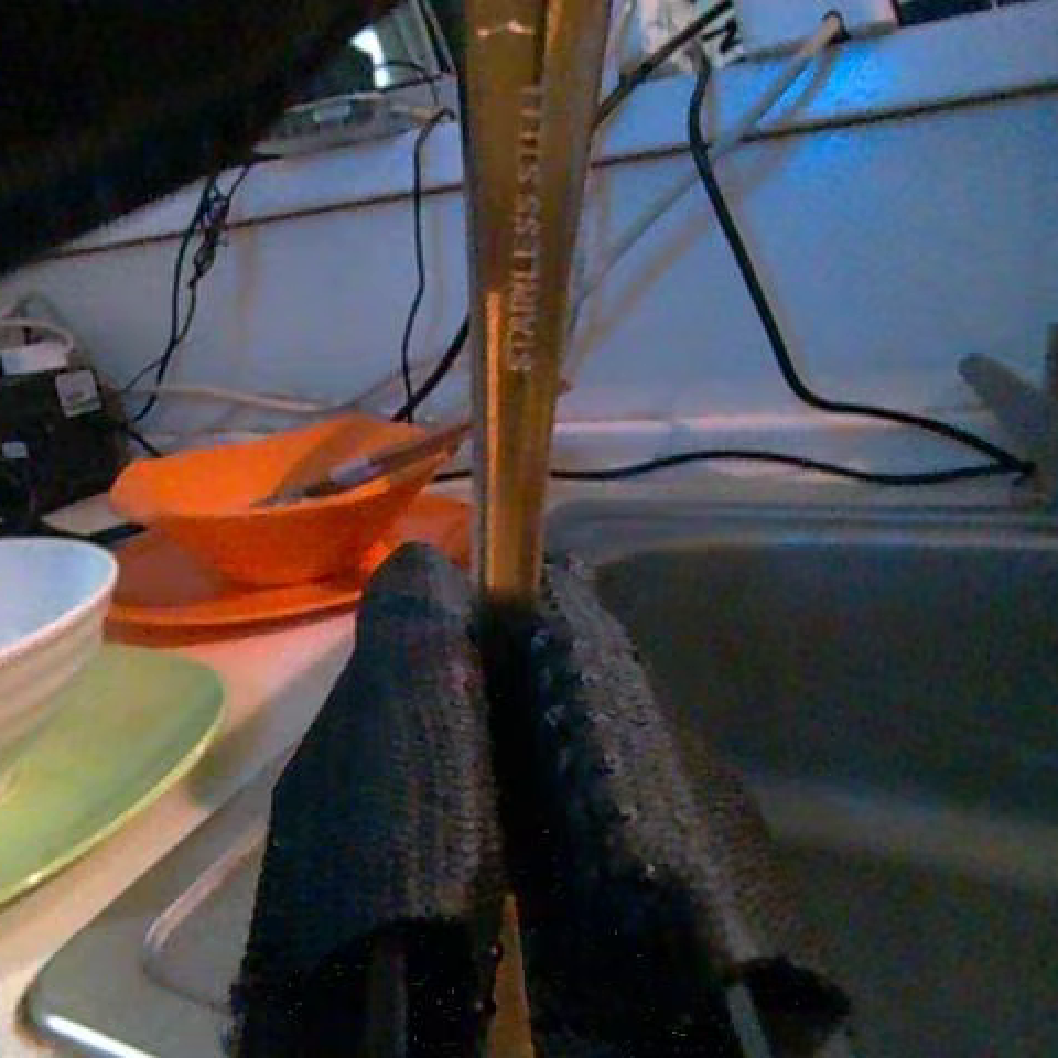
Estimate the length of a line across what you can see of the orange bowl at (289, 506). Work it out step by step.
Real size ~ 13.6 cm
Edges: (165, 534), (432, 475)
Size in pixels = sqrt((432 - 165)**2 + (534 - 475)**2) = 273 px
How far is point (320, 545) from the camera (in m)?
0.44
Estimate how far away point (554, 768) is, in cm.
6.6
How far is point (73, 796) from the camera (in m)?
0.29
